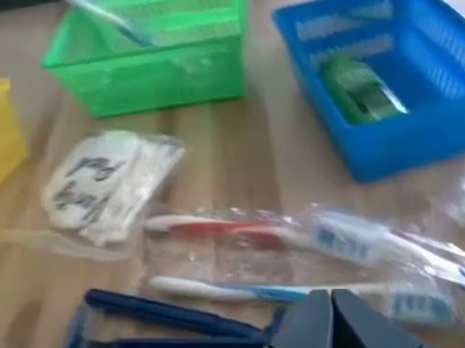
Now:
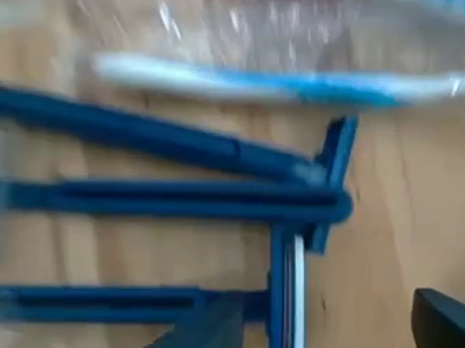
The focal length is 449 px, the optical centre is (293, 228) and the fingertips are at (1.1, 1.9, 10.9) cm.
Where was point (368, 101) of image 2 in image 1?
[295, 299]
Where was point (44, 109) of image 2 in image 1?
[119, 302]
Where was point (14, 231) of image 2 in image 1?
out of view
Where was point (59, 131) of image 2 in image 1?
[124, 316]
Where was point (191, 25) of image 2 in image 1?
[206, 261]
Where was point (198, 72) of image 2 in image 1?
[205, 284]
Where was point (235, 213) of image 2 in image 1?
out of view
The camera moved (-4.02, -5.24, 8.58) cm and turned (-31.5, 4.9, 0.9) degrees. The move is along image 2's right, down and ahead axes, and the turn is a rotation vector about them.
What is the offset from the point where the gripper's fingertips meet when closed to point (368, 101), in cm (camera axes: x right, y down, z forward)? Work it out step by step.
Match in image 1: (295, 299)
Lens distortion: small
Without the rotation = (295, 299) rotated by (31.5, -4.9, -0.9) degrees = (253, 42)
Shift in x = 253 - 368 = -115 px
Pixels from centre = 253 - 293 = -40 px
Depth = (focal length * move right - pixels from centre * move ahead) / shift = (449 * (-4.02) - (-40) * 8.58) / (-115) = (-1804.98 - (-343.2)) / (-115) = -1461.78 / (-115) = 12.7 cm
Right of the camera = (x - centre x) * depth / focal length = (368 - 293) * 12.7 / 449 = 2.1 cm
Down from the camera = (y - centre y) * depth / focal length = (101 - 228) * 12.7 / 449 = -3.6 cm
From the fingertips = (right, down, depth) - fingertips = (2.1, -3.6, 12.7) - (1.1, 1.9, 10.9) = (1.0, -5.5, 1.8) cm
Between the fingers? no
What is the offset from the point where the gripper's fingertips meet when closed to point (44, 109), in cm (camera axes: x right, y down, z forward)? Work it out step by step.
Match in image 1: (119, 302)
Lens distortion: small
Without the rotation = (119, 302) rotated by (31.5, -4.9, -0.9) degrees = (59, 47)
Shift in y = 47 - 109 = -62 px
Pixels from centre = 47 - 228 = -181 px
Depth = (focal length * move down - pixels from centre * move ahead) / shift = (449 * (-5.24) - (-181) * 8.58) / (-62) = (-2352.76 - (-1552.98)) / (-62) = -799.78 / (-62) = 12.9 cm
Right of the camera = (x - centre x) * depth / focal length = (44 - 293) * 12.9 / 449 = -7.2 cm
Down from the camera = (y - centre y) * depth / focal length = (109 - 228) * 12.9 / 449 = -3.4 cm
From the fingertips = (right, down, depth) - fingertips = (-7.2, -3.4, 12.9) - (1.1, 1.9, 10.9) = (-8.3, -5.3, 2.0) cm
Between the fingers? no
